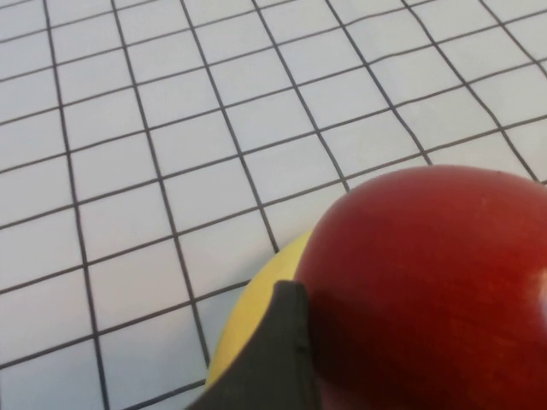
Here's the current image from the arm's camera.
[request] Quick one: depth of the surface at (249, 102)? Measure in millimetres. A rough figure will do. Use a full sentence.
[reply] The range from the camera to the surface at (249, 102) is 335 mm.
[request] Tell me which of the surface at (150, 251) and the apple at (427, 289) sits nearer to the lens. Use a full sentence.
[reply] Of the two, the surface at (150, 251) and the apple at (427, 289), the one nearest the camera is the apple at (427, 289).
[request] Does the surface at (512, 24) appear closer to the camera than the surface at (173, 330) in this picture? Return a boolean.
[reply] False
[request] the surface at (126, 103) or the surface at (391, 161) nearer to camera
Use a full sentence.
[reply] Measured from the camera, the closer of the surface at (126, 103) and the surface at (391, 161) is the surface at (391, 161).
